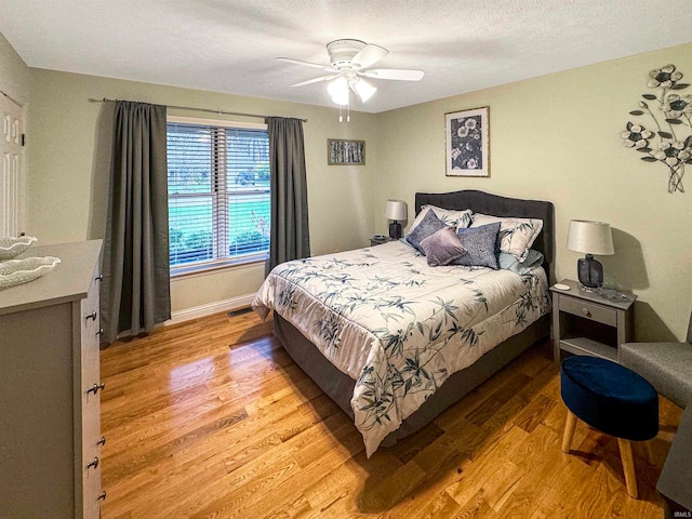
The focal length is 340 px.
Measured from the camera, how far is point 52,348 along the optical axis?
36.7 inches

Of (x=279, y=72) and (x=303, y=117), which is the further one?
(x=303, y=117)

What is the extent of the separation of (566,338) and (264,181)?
344 cm

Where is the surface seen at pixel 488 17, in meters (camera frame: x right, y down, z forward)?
(0.81, -1.38, 1.94)

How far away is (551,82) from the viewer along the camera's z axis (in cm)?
299

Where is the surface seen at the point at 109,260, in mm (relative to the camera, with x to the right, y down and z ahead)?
(-2135, 5, 3074)

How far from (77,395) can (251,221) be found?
10.5 feet

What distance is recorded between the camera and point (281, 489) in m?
1.69

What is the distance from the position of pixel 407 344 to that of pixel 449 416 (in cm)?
71

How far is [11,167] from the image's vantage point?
7.53 feet

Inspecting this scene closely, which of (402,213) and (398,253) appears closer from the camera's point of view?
(398,253)

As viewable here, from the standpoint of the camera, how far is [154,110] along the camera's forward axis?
123 inches

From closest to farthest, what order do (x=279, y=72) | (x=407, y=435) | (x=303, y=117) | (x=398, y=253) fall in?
(x=407, y=435) < (x=279, y=72) < (x=398, y=253) < (x=303, y=117)

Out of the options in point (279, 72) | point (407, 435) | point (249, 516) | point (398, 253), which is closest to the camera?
point (249, 516)

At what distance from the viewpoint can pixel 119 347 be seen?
3084mm

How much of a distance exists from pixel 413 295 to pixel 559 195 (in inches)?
73.2

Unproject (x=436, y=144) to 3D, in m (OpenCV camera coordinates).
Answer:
(1.07, -1.36, 4.03)

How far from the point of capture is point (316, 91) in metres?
3.56

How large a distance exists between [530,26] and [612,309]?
6.45 feet

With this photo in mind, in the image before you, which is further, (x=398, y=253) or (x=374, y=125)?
(x=374, y=125)

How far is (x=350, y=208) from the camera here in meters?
4.77

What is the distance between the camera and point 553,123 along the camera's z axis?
3027 mm

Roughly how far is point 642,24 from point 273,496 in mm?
3338
